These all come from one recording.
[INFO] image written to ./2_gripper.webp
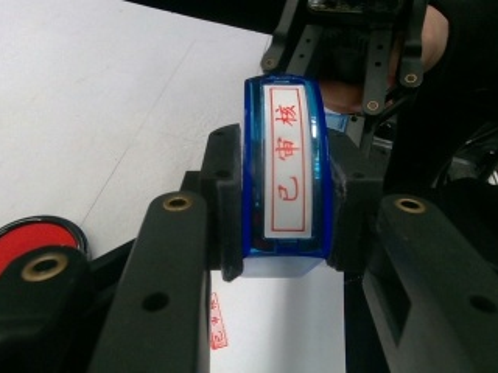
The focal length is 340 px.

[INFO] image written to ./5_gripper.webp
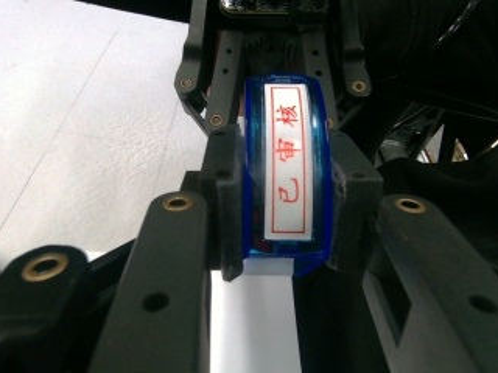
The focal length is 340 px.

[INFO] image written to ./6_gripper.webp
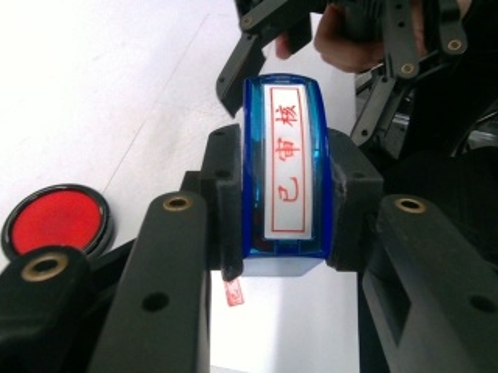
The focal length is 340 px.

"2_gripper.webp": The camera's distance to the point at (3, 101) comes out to 32.8 cm.
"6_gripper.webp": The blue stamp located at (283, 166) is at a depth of 9.5 cm.
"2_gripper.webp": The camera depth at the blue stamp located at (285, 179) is 9.3 cm.
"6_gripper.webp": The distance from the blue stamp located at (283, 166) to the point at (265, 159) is 0.6 cm.
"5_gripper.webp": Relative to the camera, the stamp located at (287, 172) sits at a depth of 9.5 cm.
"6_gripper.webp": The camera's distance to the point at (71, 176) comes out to 27.2 cm.
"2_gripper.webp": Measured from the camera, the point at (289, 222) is 9.3 cm away.
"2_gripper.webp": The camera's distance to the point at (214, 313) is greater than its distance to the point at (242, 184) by 13.7 cm.
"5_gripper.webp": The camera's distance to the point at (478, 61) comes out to 32.4 cm.
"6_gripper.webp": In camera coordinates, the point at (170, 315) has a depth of 5.1 cm.
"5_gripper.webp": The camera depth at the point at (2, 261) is 21.1 cm.
